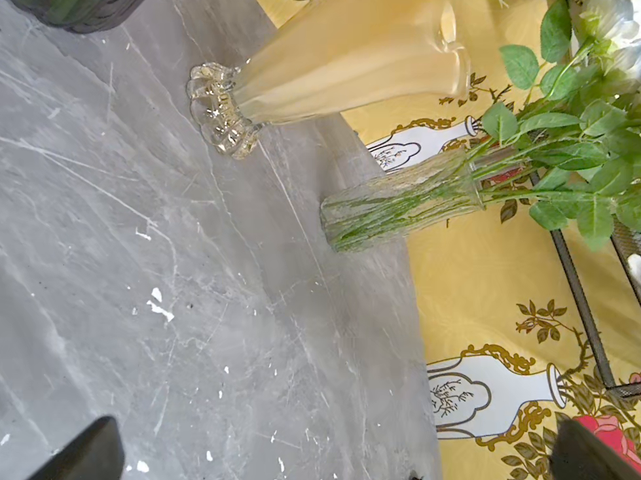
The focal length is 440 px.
Input: Tell me the sideways offset of the cream ruffled vase relative to the end effector. Reply in plain English.
Output: Laterally, the cream ruffled vase lies away from the gripper tips by 26 mm right.
Input: How much more must the gripper move forward for its fingers to be level with the cream ruffled vase? Reply in plain English.
Output: The approach depth from the fingertips to the cream ruffled vase is about 274 mm.
